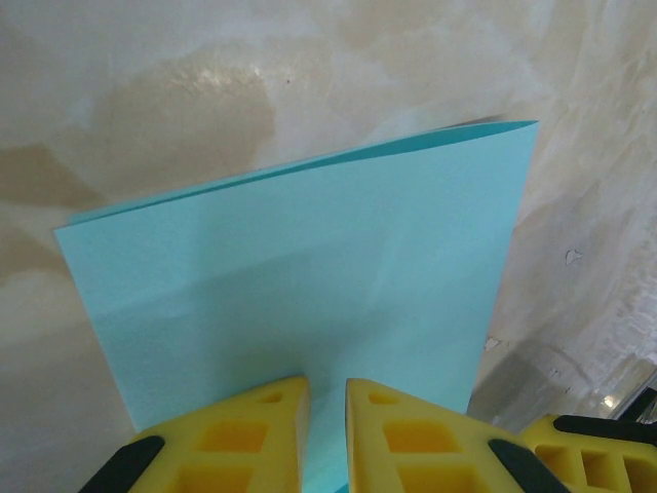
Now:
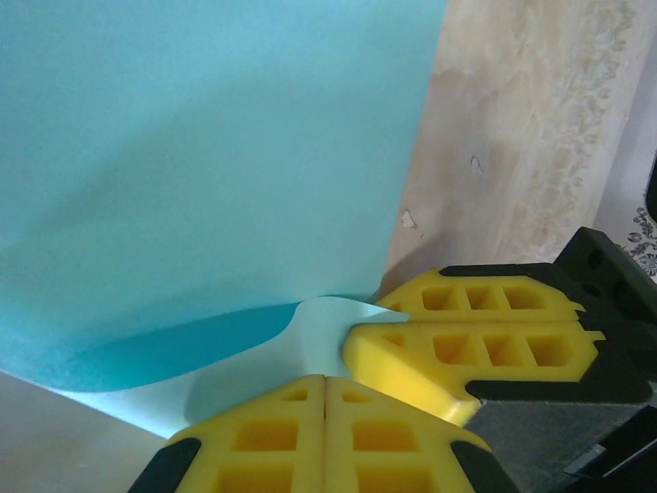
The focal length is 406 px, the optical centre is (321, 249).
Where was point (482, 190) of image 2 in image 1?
[582, 268]
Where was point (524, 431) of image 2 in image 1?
out of view
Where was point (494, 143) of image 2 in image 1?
[596, 223]
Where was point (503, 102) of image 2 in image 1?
[607, 184]
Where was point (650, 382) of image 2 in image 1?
out of view
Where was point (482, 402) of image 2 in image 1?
out of view
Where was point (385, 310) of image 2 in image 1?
hidden
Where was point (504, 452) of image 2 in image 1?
out of view
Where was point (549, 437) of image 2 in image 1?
out of view
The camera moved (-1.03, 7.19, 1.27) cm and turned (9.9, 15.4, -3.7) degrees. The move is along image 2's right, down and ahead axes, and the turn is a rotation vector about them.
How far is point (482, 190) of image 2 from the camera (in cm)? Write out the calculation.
Same point in image 1: (582, 268)
Lens distortion: small
Without the rotation = (582, 268) rotated by (-9.9, -15.4, 3.7) degrees = (448, 345)
Parallax in y = 345 − 190 = 155 px
Pixels from centre = 345 − 249 = 96 px
Depth = (focal length × move down − pixels from centre × move ahead) ÷ parallax = (406 × 7.19 − 96 × 1.27) ÷ 155 = (2919.14 − 121.92) ÷ 155 = 2797.22 ÷ 155 = 18.0 cm
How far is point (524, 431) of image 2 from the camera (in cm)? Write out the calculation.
Same point in image 1: out of view, so can't triangulate
Depth by eye ≈ 9.5 cm
